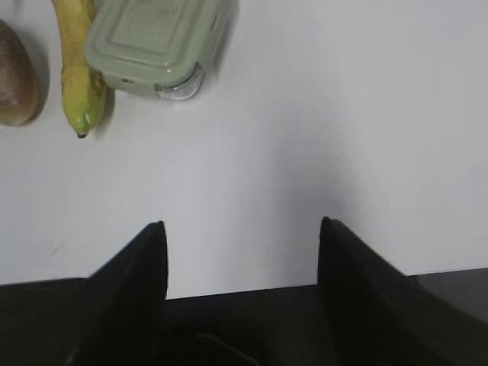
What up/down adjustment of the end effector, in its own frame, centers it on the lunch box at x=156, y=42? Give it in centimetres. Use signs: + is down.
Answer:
-4.0
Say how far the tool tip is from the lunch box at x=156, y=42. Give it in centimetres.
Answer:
23.7
